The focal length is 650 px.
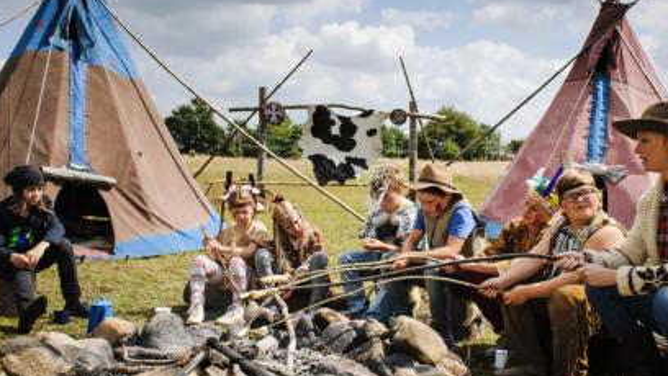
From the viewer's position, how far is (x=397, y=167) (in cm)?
483

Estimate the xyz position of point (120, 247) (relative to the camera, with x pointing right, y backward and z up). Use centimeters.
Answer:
(-240, -749, -67)

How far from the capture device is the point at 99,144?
25.7ft

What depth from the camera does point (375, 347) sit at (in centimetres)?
337

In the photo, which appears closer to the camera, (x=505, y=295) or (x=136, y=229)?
(x=505, y=295)

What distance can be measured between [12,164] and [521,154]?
594 centimetres

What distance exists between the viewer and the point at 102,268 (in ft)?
22.8

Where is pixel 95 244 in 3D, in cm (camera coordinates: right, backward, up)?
(-290, -813, -69)

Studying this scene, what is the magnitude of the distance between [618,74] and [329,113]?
12.2 feet

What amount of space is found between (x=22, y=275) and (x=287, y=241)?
6.11 ft

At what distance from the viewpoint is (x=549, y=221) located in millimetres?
3963

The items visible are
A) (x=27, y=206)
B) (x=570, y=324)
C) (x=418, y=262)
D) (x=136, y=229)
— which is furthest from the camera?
(x=136, y=229)

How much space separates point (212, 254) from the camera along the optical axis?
504 cm

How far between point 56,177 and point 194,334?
13.2 ft

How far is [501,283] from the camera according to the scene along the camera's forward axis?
3.53 m

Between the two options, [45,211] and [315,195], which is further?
[315,195]

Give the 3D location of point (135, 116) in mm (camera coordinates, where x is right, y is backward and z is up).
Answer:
(-2471, -8245, 889)

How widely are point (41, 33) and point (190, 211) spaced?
2767 millimetres

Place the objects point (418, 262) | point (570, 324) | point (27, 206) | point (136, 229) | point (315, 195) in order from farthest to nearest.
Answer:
point (315, 195) > point (136, 229) > point (27, 206) > point (418, 262) > point (570, 324)

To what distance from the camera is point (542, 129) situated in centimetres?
794

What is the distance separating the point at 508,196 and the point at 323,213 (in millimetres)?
7382

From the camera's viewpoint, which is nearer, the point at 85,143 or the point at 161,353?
the point at 161,353

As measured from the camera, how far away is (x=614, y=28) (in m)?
7.61
